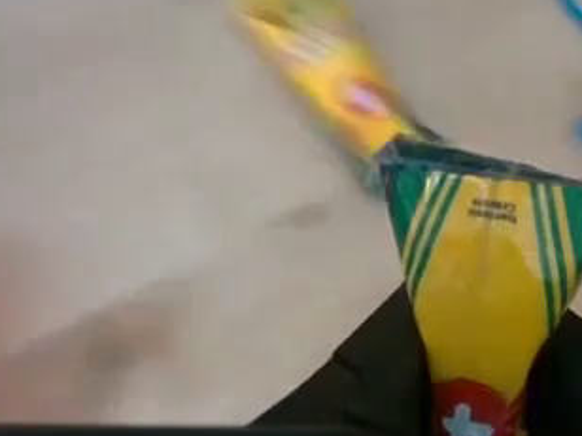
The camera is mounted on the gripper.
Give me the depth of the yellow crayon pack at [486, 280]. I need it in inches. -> 2.8 in.
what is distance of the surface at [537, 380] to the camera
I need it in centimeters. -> 7.8 cm.
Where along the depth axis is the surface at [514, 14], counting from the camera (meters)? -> 0.258 m.
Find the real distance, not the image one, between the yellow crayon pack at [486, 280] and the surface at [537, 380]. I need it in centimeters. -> 1.8 cm.
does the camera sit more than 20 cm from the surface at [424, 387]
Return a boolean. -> False
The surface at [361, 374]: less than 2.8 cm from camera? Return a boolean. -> False
